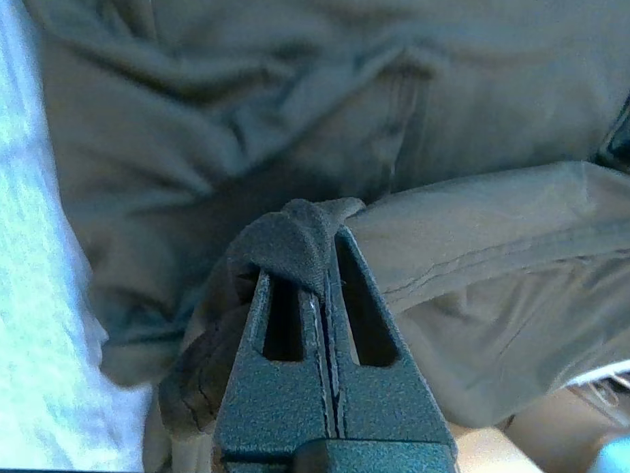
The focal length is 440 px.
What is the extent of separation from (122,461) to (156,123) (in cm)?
18.5

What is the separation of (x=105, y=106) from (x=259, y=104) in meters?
0.060

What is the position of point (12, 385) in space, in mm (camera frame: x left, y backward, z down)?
(134, -183, 66)

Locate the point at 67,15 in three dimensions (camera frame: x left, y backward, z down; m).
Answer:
(0.082, -0.139, -0.073)

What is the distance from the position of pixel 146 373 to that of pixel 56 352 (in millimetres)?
41

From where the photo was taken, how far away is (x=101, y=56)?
0.148 m

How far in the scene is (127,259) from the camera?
17.7 centimetres

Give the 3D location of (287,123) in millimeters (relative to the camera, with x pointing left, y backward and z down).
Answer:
(12, -186, -48)

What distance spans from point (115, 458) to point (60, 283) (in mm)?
113

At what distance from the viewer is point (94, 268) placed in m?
0.179

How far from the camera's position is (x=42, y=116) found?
149 mm

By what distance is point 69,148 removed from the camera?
15.6 cm

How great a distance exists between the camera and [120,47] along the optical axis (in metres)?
0.149

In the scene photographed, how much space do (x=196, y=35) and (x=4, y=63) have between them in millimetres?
66

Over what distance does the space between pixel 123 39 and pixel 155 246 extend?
0.081 meters

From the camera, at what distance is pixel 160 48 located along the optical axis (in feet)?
0.518

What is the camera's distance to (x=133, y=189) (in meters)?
0.173

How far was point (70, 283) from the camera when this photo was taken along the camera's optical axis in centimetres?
17.9
